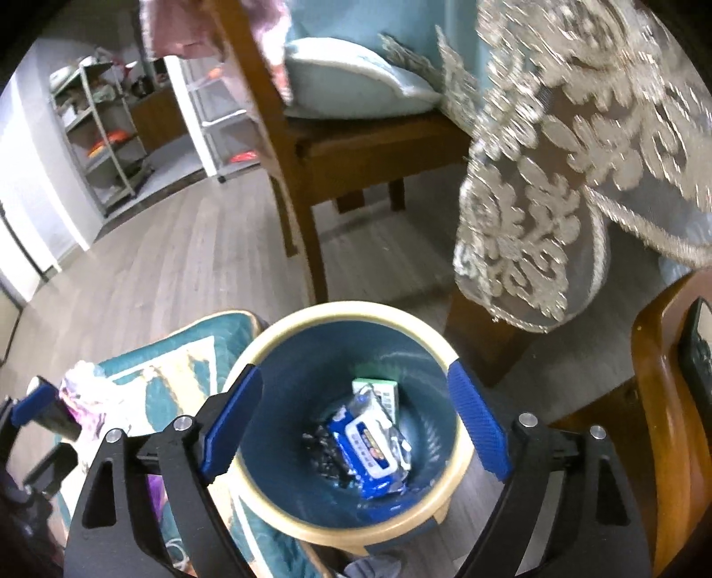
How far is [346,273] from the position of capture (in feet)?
2.333

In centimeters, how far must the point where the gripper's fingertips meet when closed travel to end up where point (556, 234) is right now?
14.6

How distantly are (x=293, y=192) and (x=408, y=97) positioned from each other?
0.180 m

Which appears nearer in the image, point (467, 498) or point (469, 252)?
point (469, 252)

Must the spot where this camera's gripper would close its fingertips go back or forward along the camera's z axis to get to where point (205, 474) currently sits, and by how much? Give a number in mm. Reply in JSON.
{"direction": "back", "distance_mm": 74}

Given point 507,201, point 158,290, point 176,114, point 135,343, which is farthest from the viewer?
point 176,114

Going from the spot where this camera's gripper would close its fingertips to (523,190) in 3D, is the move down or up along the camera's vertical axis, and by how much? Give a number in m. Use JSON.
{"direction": "up", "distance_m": 0.101}

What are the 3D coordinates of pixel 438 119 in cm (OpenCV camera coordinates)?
(10.7, -23.0, 29.7)

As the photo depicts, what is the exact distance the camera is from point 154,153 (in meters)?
2.391

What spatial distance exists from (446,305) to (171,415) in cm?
58.1

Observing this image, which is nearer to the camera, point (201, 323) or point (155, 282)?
point (201, 323)

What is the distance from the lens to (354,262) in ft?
2.396

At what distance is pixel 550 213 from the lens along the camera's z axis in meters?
0.132

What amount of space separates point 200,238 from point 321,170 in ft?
2.761

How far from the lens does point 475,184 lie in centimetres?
17.4

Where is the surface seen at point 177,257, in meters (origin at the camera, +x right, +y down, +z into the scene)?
(-0.682, -0.138, 0.874)

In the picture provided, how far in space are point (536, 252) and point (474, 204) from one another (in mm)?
60

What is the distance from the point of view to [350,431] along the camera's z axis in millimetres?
366

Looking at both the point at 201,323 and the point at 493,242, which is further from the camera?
the point at 201,323

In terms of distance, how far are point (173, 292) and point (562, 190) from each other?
3.164 feet

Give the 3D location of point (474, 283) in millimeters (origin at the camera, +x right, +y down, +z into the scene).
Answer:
(115, -10, 250)

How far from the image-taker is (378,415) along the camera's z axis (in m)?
0.361

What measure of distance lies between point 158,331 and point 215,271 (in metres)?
0.265

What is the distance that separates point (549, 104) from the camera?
0.086m

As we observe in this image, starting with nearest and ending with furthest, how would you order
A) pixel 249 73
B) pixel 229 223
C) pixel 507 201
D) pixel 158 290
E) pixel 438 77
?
1. pixel 507 201
2. pixel 249 73
3. pixel 438 77
4. pixel 158 290
5. pixel 229 223

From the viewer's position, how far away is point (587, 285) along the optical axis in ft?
0.441

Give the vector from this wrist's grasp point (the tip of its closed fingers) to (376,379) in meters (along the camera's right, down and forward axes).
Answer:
(0.030, 0.100, 0.291)
